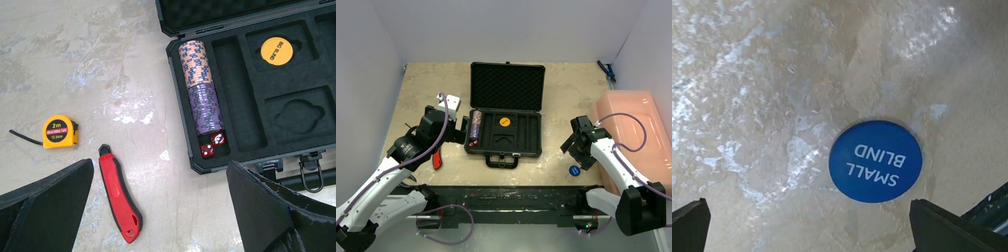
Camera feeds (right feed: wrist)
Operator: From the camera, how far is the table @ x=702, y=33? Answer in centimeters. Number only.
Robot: 16.6
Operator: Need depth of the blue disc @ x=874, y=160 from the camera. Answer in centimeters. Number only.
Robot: 19.6
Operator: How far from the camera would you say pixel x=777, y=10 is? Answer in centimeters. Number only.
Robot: 16.4
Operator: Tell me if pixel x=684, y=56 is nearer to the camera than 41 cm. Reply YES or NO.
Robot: YES
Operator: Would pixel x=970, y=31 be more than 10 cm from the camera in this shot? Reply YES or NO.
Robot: YES
